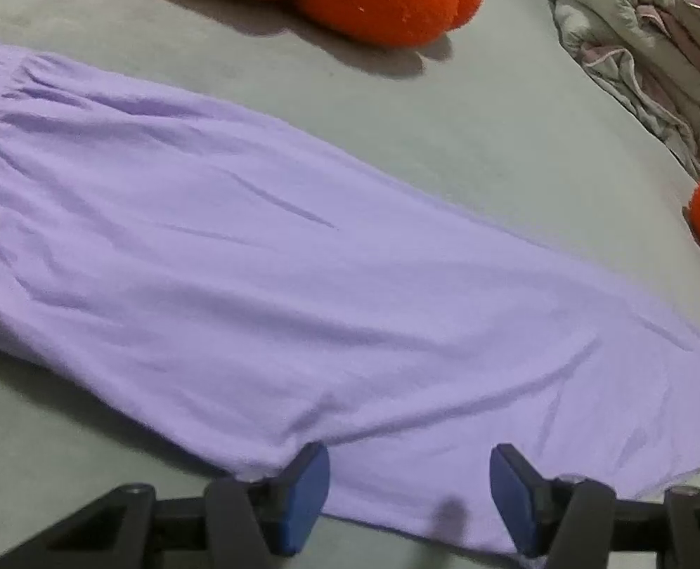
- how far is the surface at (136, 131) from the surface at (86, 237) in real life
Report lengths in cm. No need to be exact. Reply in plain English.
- The surface at (86, 237) and the surface at (136, 131) sit about 5 cm from each other.
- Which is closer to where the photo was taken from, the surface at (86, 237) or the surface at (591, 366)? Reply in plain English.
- Of the surface at (86, 237) and the surface at (591, 366), the shallower in depth is the surface at (86, 237).
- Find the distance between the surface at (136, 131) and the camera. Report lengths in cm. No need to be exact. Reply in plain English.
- Measured from the camera, the surface at (136, 131) is 18 cm away.
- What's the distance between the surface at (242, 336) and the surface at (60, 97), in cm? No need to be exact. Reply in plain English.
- In the real scene, the surface at (242, 336) and the surface at (60, 97) are separated by 12 cm, point to point.
